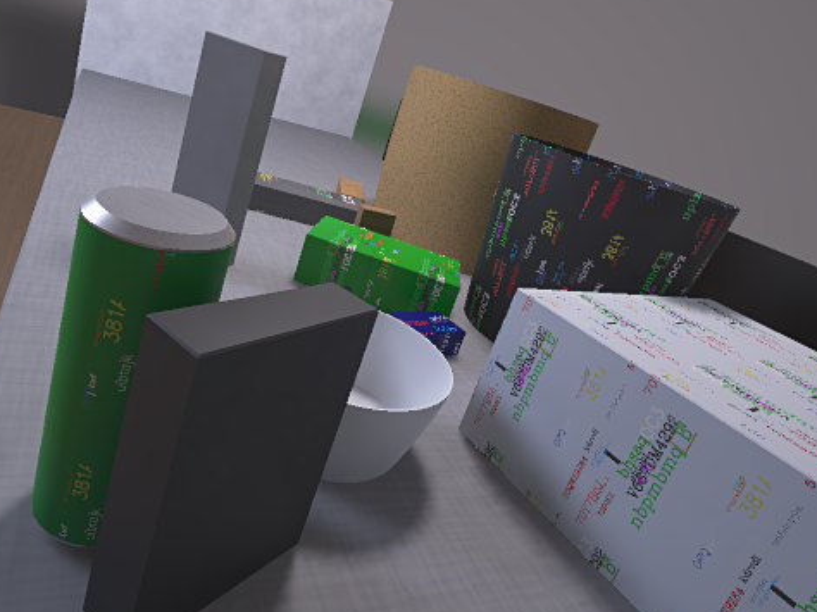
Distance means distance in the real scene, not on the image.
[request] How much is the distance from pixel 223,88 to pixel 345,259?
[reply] ~18 cm
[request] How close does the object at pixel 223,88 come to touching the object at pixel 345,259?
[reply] ~6 cm
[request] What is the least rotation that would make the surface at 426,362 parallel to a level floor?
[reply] ~80°
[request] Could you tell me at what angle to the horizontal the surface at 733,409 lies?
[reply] ~0°
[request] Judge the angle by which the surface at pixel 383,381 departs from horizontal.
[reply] ~73°
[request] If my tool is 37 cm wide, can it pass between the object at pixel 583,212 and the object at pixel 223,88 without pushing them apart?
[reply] Nope
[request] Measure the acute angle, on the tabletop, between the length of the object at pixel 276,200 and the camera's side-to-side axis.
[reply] ~12°
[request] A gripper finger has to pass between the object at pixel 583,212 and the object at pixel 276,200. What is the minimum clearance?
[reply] ~16 cm
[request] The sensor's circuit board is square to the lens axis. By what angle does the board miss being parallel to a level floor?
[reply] ~69°
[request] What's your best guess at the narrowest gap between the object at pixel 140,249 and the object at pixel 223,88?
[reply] ~24 cm
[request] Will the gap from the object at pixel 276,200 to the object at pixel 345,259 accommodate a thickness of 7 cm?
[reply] Yep
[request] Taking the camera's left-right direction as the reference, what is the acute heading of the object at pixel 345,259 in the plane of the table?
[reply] ~5°
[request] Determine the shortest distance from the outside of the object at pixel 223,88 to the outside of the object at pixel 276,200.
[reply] ~16 cm
